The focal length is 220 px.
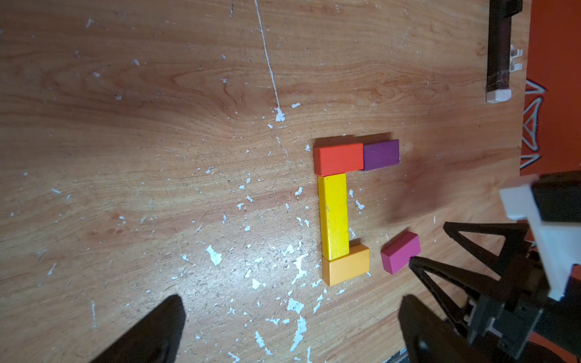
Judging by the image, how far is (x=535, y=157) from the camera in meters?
0.509

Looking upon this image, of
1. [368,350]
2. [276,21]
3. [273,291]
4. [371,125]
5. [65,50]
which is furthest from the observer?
[368,350]

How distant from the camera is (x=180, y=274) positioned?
0.194 meters

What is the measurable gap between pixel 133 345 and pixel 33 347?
0.170 m

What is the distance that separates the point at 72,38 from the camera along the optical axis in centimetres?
14.8

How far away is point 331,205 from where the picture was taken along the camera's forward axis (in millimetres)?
242

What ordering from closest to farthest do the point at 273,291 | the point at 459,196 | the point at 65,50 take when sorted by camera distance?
the point at 65,50, the point at 273,291, the point at 459,196

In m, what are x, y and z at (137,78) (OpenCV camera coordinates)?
(-0.116, -0.073, 0.166)

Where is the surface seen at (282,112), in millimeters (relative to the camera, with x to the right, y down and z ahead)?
(-8, -65, 221)

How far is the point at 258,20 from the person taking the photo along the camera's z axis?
7.92 inches

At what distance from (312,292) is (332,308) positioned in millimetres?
42

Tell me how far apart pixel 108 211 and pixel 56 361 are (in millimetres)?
108

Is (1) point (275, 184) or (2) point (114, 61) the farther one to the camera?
(1) point (275, 184)

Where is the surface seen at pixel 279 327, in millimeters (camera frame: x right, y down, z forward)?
(-13, 151, 244)

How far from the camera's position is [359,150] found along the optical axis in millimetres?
251

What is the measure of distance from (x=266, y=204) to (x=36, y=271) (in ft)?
0.562

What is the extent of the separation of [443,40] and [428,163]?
0.165 metres

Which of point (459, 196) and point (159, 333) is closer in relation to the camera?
point (159, 333)

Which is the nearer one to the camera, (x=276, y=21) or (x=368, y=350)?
(x=276, y=21)

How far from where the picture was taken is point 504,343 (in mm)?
200

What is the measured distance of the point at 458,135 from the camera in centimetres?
35.7

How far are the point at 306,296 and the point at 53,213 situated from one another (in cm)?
23.4

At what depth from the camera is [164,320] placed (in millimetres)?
84
